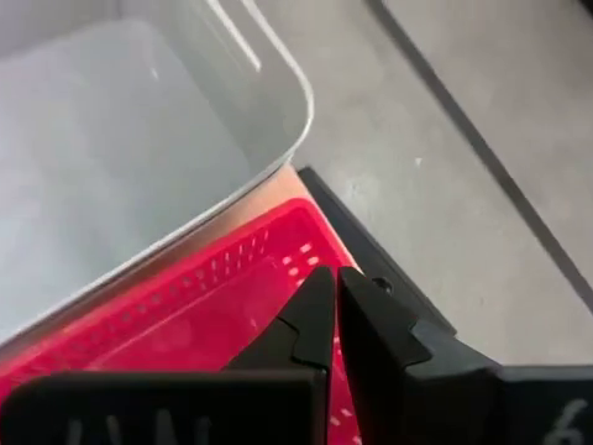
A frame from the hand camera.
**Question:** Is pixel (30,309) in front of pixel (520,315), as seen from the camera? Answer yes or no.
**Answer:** Yes.

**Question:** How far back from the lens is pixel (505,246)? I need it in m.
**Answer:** 1.28 m, roughly.

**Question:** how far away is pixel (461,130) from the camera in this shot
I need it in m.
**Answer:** Roughly 1.38 m.

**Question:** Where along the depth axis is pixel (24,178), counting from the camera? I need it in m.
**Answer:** Around 0.20 m.

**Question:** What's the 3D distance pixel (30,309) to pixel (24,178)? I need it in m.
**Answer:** Looks like 0.06 m.

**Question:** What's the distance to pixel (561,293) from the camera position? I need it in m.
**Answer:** The camera is 1.29 m from pixel (561,293).

